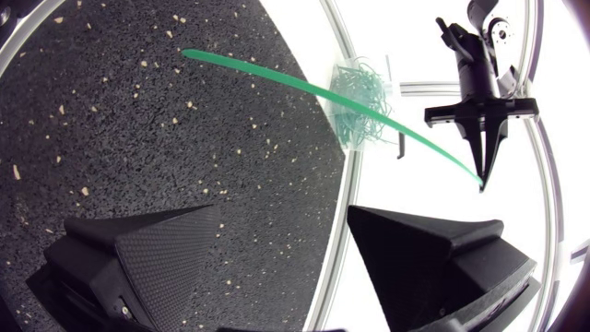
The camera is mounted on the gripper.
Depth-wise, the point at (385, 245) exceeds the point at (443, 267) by 2.8 cm.
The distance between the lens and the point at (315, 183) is 39.8 cm.
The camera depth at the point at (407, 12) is 45.7 cm.
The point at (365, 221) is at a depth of 8.1 cm.
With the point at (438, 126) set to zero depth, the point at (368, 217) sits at -51.6 cm.
